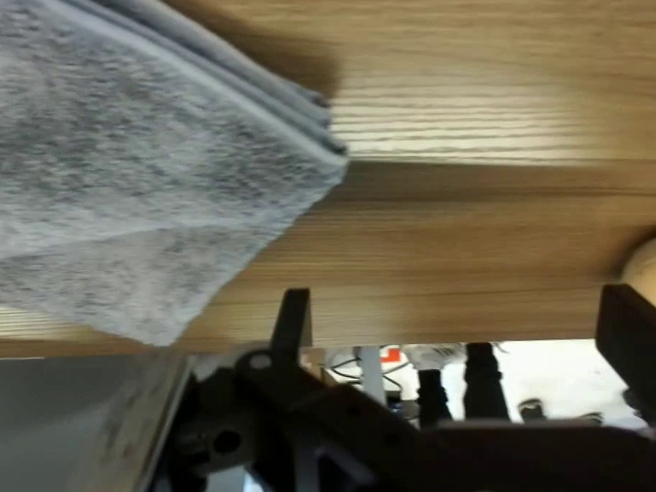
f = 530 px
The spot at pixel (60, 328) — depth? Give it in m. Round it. 0.30m
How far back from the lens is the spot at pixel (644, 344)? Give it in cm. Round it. 13cm
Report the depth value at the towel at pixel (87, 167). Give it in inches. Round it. 8in
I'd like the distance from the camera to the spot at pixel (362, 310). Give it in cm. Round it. 29cm
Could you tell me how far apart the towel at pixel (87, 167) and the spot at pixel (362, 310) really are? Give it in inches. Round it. 6in
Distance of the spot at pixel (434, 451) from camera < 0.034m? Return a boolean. false
